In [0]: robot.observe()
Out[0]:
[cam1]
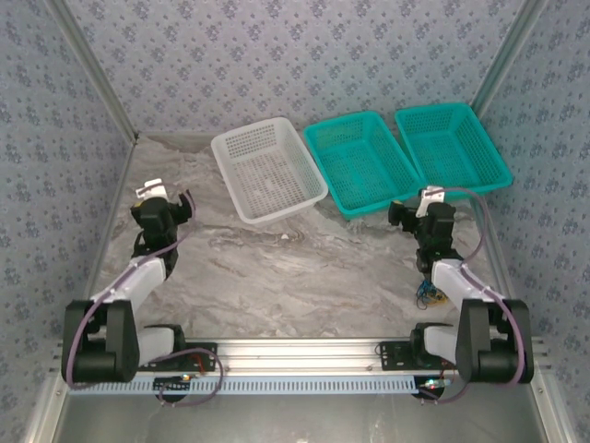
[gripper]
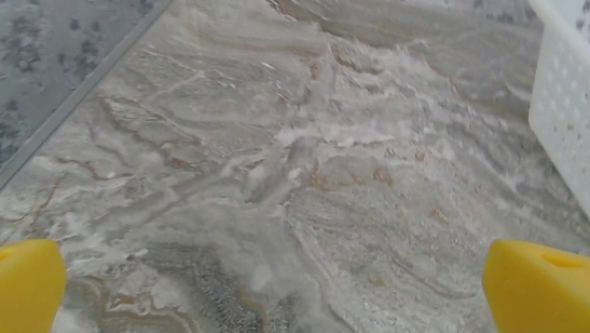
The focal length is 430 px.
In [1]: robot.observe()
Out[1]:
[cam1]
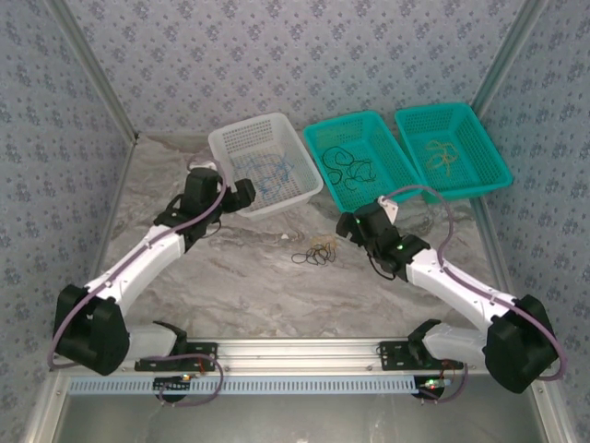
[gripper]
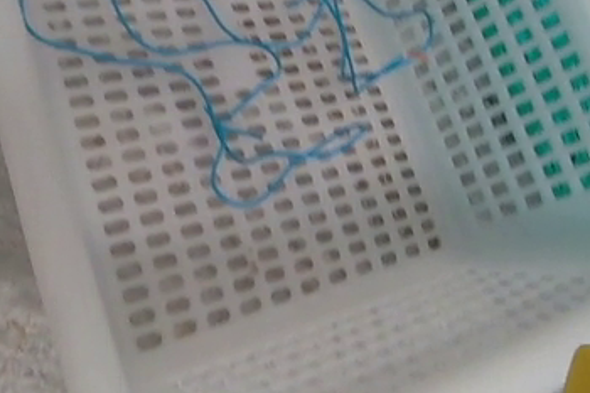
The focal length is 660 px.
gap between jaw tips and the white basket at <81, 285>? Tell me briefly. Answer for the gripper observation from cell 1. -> The white basket at <81, 285> is 7.8cm away.
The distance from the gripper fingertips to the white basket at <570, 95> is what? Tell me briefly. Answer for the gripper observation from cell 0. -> Around 23.9cm to the white basket at <570, 95>.
